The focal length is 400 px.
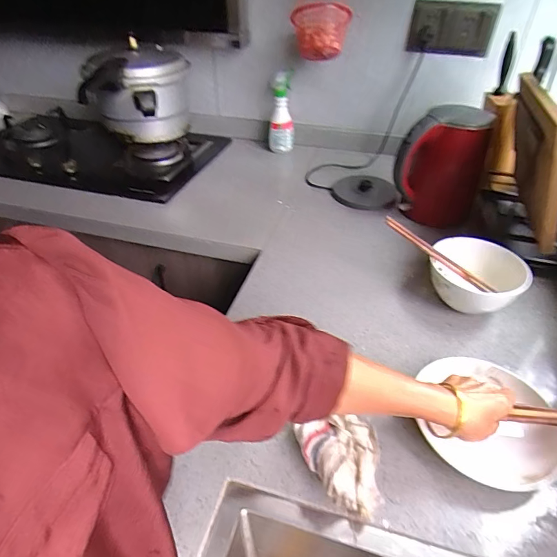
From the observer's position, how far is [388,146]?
3.952 feet

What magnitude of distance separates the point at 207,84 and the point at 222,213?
568 mm

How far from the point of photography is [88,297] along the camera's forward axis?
0.636 ft

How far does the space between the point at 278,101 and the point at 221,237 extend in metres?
0.578

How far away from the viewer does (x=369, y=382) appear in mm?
406

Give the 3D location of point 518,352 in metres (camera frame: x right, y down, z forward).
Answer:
(0.380, 0.117, 0.629)

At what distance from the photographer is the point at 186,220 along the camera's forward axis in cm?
94.2

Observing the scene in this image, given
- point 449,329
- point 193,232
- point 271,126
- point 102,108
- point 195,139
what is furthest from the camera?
point 195,139

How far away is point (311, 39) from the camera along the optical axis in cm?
99.3

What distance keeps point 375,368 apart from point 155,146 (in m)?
0.968

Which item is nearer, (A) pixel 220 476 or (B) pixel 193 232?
(A) pixel 220 476

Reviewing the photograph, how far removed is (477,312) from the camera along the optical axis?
0.663m

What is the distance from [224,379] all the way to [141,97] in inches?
33.86

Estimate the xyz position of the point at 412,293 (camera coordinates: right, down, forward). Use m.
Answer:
(0.246, 0.027, 0.728)

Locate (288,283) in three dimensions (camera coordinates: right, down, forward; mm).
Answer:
(20, 10, 753)

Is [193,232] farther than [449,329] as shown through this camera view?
Yes

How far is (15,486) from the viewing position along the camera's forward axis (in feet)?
0.561

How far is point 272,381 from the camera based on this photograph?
0.350 m

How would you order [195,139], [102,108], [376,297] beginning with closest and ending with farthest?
[376,297] < [102,108] < [195,139]

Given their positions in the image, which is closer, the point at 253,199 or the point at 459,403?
the point at 459,403

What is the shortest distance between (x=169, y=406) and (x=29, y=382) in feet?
0.310

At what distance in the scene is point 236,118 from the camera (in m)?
1.300
